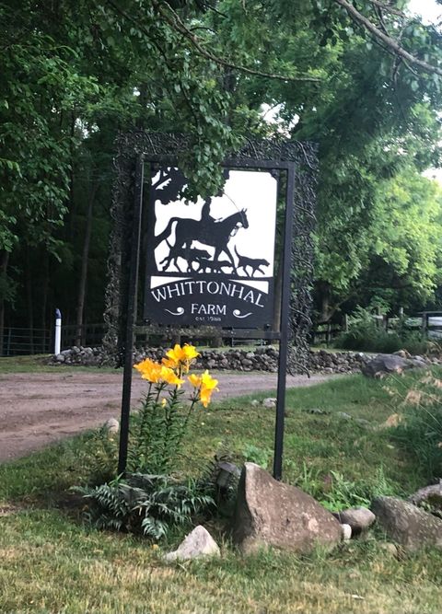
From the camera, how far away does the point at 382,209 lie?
16844 millimetres

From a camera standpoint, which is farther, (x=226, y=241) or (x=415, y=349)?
(x=415, y=349)

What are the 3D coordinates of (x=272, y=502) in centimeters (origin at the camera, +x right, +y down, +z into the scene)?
(32, 120, 378)

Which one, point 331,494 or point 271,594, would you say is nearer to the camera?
point 271,594

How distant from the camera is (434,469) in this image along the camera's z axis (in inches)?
222

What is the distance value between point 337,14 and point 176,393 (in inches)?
121

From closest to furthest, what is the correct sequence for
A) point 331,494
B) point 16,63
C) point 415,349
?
point 331,494 < point 16,63 < point 415,349

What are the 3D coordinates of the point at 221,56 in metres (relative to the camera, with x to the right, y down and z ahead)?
(0.01, -2.78, 6.80)

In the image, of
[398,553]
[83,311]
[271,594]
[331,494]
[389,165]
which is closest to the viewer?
[271,594]

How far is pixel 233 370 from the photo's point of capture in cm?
1581

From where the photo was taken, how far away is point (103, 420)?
24.0 feet

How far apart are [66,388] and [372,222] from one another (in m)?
9.63

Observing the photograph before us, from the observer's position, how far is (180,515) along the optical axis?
384 centimetres

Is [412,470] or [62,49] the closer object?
[412,470]

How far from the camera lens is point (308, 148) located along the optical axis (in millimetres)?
4922

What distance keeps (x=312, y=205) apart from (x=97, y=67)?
3.38 meters

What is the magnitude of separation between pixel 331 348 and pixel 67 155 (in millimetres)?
16774

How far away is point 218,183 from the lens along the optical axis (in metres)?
4.29

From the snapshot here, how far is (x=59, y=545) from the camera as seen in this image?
3.42 metres

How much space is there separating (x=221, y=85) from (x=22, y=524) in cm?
805

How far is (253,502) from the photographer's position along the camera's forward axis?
3723 millimetres

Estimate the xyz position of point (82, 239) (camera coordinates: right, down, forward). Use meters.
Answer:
(-6.22, -3.02, 27.52)

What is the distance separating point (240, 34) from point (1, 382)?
8.04m
